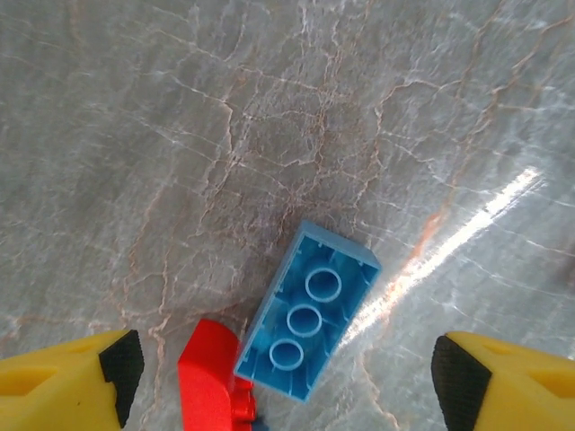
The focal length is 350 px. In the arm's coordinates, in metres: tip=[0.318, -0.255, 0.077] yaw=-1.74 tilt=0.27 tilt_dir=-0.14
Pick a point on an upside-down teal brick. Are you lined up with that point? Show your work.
Upside-down teal brick: at (307, 321)
Going straight down, the gripper lands at: (289, 287)
Offset right in the image ≈ 0.006 m
Offset up in the image ≈ -0.013 m
Image right, in the arm's axes = (cos(yaw), sin(yaw)) = (cos(-1.74), sin(-1.74)) = (-0.168, -0.986)
Image up, in the arm's axes = (-sin(yaw), cos(yaw)) = (0.986, -0.168)
Move = offset right · image right + offset up · image up = 0.006 · (-0.168, -0.986) + (-0.013) · (0.986, -0.168) = (-0.014, -0.004) m
New position = tip + move = (0.318, -0.255) + (-0.014, -0.004) = (0.304, -0.259) m
Length of the move = √((-0.014)² + (-0.004)²) = 0.015 m
Lined up (within 0.02 m)? 0.015 < 0.02, so yes
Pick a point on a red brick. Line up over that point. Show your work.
Red brick: at (208, 382)
Going straight down, the gripper lands at: (289, 287)
Offset right in the image ≈ -0.030 m
Offset up in the image ≈ -0.032 m
Image right, in the arm's axes = (cos(yaw), sin(yaw)) = (cos(-1.74), sin(-1.74)) = (-0.168, -0.986)
Image up, in the arm's axes = (-sin(yaw), cos(yaw)) = (0.986, -0.168)
Move = offset right · image right + offset up · image up = -0.030 · (-0.168, -0.986) + (-0.032) · (0.986, -0.168) = (-0.027, 0.035) m
New position = tip + move = (0.318, -0.255) + (-0.027, 0.035) = (0.291, -0.220) m
Length of the move = √((-0.027)² + 0.035²) = 0.044 m
Already lined up (within 0.02 m)? 0.044 ≥ 0.02, so no
